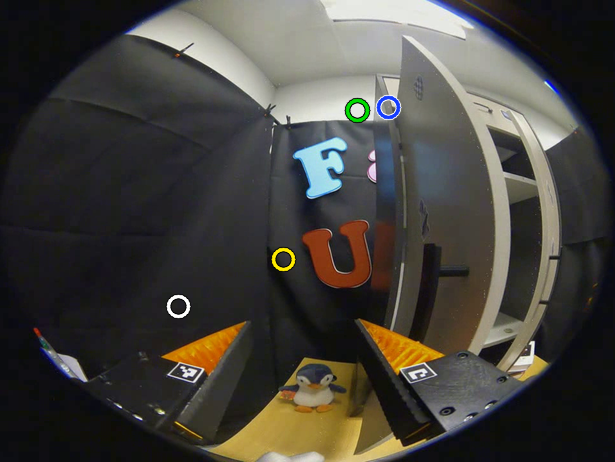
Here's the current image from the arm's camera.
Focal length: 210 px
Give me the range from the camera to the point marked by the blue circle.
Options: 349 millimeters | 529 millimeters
349 millimeters
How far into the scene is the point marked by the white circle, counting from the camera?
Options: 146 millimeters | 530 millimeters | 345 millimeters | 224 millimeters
530 millimeters
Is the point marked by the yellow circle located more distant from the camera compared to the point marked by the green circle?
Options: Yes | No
No
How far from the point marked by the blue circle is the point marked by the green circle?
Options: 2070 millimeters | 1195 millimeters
1195 millimeters
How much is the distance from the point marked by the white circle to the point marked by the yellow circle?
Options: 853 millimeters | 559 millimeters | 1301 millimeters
559 millimeters
